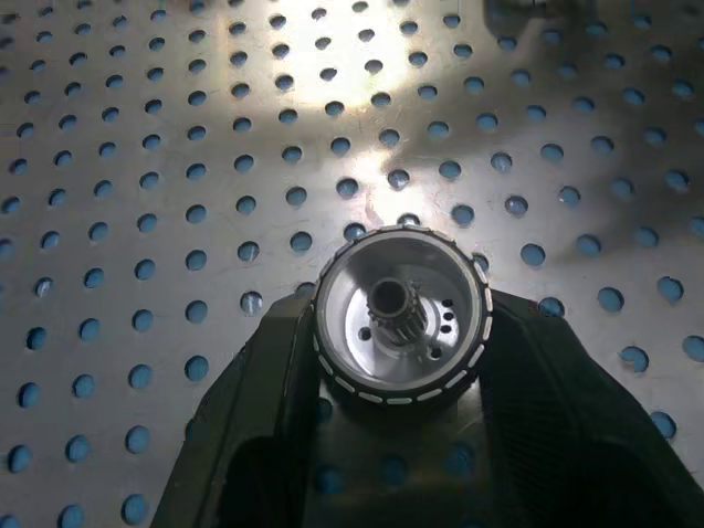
<question>farther from camera: the held roller at pixel column 403, row 323 or the point at column 210, row 468?</question>
<answer>held roller at pixel column 403, row 323</answer>
<question>More than 20 cm between the camera and the point at column 396, row 384? (yes/no)</question>
<answer>No.</answer>
<question>is the point at column 193, row 115 more distant from the lens than the point at column 443, row 268
(yes/no)</question>
<answer>Yes.</answer>
<question>how far away is the point at column 210, row 468 from the point at column 305, row 315
Answer in cm.</question>
<answer>4.3</answer>
<question>I want to know how far the point at column 305, row 315 is from the camera. Answer in cm.</question>
<answer>9.7</answer>
<question>i need the depth for the point at column 450, row 328
Answer in cm.</question>
<answer>9.7</answer>
